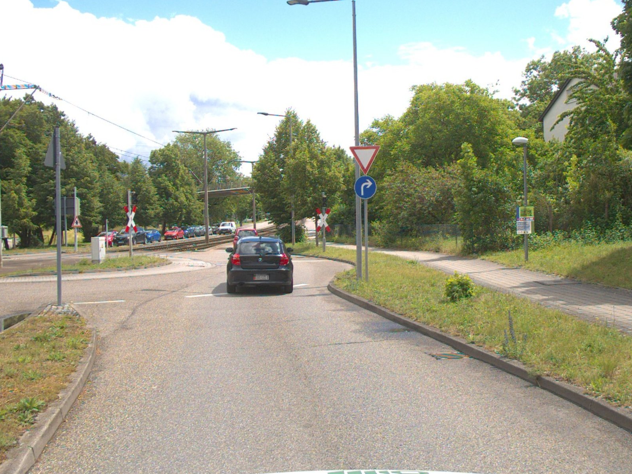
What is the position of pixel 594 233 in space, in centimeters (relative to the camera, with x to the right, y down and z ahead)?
(1094, -14, 2467)

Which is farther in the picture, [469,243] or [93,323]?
[469,243]

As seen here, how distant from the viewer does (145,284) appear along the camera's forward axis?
19029mm

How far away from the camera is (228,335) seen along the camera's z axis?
397 inches

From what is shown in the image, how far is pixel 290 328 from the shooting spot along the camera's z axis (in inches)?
424

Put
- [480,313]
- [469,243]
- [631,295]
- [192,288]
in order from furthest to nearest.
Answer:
[469,243], [192,288], [631,295], [480,313]

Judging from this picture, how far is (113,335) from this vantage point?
10079mm

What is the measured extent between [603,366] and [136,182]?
3023 inches

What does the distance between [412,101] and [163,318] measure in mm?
36900

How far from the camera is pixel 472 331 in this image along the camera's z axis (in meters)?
9.00

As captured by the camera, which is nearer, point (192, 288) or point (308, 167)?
point (192, 288)

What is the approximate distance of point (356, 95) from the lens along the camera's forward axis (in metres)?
18.9

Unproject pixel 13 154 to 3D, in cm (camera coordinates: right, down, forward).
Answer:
(-2770, -722, 5991)

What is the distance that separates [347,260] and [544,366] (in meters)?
23.6

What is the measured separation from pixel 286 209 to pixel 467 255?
74.1 ft

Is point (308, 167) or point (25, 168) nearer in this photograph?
point (308, 167)

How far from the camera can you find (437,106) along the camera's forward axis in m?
41.7

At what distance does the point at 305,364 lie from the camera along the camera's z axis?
25.5 feet

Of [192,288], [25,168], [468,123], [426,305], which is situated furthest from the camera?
[25,168]

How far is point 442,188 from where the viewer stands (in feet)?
112

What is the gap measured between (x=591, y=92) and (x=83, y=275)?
2710 centimetres

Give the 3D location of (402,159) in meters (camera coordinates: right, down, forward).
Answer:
(4.94, -4.23, 36.39)

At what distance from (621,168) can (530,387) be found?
22.2 m
